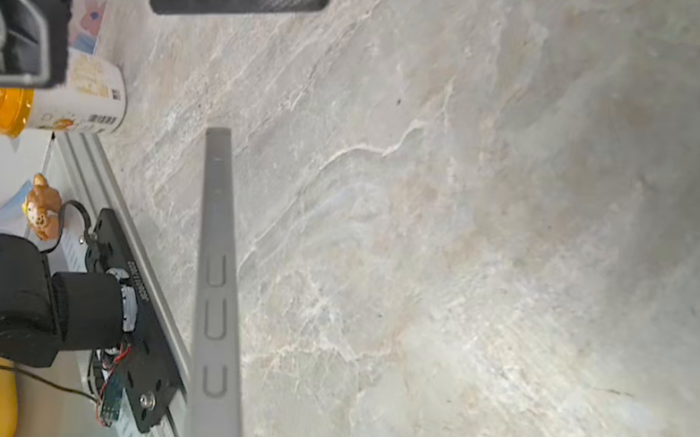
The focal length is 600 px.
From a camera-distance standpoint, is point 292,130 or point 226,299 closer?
point 226,299

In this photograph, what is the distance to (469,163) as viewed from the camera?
0.27 meters

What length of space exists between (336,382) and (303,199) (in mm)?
97

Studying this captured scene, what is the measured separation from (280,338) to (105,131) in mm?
308

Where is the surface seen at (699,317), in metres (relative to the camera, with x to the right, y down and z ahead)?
(0.101, 0.029, 0.212)

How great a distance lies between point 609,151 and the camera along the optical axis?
0.23 m

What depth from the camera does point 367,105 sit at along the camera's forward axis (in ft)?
1.03

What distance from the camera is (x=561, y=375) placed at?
23.8cm

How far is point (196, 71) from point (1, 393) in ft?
1.70

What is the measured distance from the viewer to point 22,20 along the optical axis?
0.328ft

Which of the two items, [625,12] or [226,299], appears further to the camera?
[625,12]

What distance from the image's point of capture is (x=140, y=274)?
0.48 metres

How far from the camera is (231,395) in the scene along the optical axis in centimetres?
8.8

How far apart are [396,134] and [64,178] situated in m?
0.47

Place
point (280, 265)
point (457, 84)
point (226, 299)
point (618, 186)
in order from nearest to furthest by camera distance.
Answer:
1. point (226, 299)
2. point (618, 186)
3. point (457, 84)
4. point (280, 265)

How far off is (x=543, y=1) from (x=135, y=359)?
14.66 inches

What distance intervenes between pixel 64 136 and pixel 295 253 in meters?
0.44

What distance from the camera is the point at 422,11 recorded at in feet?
0.97

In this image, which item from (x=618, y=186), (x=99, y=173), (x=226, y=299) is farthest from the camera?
(x=99, y=173)

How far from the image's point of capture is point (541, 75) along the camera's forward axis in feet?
0.83

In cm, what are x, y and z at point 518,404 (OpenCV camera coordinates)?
(6.0, 6.8, 24.8)

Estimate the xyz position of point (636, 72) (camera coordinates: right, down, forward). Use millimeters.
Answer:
(90, -44, 231)
